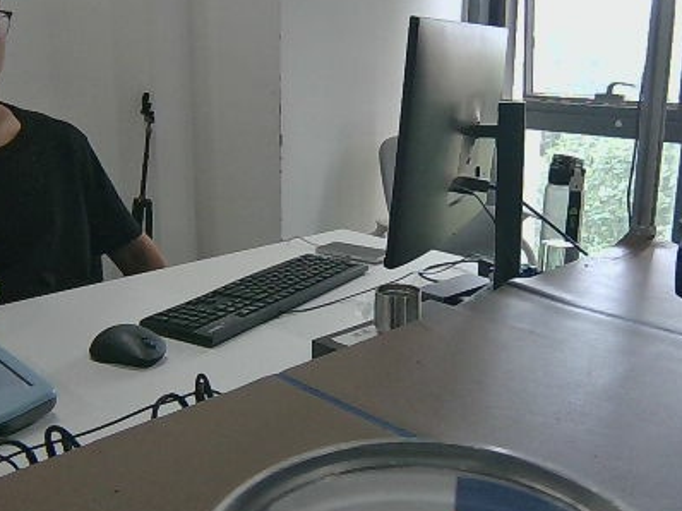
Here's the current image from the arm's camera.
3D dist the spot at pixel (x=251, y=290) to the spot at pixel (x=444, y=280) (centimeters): 34
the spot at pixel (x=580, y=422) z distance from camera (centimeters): 68
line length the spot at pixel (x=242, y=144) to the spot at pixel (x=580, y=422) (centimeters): 190
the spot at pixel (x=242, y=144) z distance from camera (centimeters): 245
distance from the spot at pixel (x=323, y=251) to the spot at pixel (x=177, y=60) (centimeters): 118
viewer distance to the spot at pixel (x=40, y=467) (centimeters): 61
